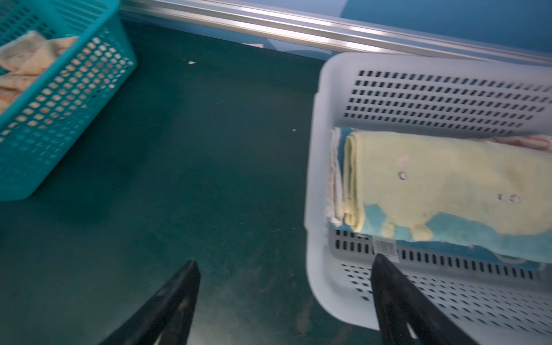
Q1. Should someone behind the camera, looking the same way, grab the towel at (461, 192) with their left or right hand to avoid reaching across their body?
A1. Right.

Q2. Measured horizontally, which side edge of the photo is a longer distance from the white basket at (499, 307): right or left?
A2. Left.

